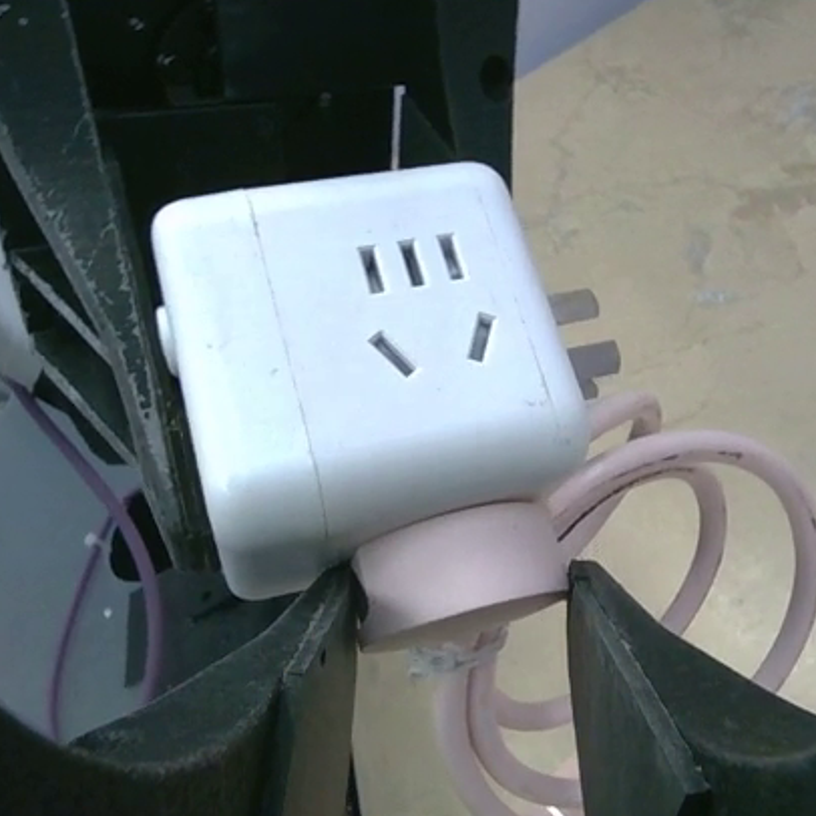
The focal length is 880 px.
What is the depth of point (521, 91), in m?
0.681
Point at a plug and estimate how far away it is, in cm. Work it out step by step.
Pixel: (362, 342)
Edges: (187, 409), (553, 314)
Apparent size = √((553 - 187)² + (409 - 314)²) = 378 px
Physical size ≈ 5.5 cm
Distance from the camera = focal length × physical size / apparent size = 880 × 5.5 / 378 = 12.8 cm
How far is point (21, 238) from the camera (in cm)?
17.4
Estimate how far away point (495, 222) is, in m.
0.139
